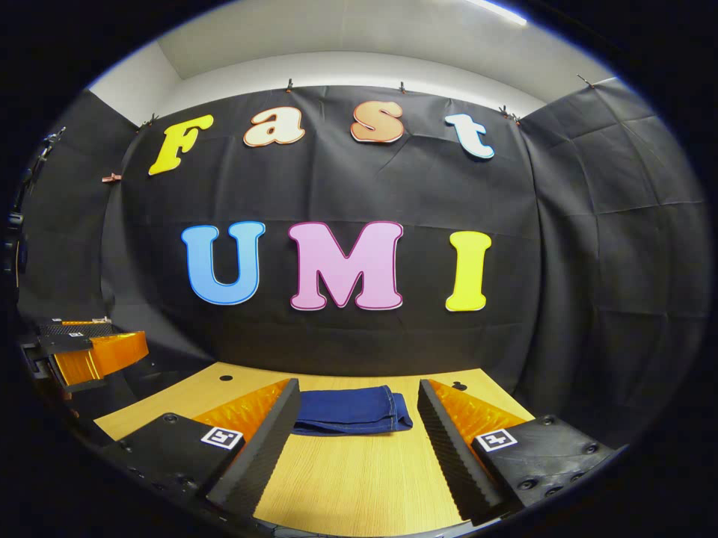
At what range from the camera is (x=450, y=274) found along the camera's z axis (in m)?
0.77

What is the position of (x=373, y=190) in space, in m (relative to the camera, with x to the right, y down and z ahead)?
(0.050, -0.305, 0.776)

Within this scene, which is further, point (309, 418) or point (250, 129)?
point (250, 129)

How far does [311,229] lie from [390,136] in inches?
20.73

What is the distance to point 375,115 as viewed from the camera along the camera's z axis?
2.657 feet

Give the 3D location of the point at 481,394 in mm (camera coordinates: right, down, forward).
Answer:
(393, 452, 592)

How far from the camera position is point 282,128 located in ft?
2.56

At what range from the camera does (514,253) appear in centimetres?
77.9

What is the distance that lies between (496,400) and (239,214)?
3.614 ft

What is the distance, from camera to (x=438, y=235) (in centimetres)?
77.1

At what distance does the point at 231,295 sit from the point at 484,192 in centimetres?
102.7

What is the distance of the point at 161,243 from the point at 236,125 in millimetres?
639

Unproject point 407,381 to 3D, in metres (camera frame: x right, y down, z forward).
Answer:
(0.179, 0.460, 0.766)

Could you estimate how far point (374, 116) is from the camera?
0.81 meters

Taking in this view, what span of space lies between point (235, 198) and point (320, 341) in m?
0.66

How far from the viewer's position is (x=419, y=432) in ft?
1.50

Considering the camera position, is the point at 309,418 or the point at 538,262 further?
the point at 538,262

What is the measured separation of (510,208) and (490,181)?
146mm

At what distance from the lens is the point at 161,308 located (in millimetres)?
738

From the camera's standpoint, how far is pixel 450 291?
2.504 ft
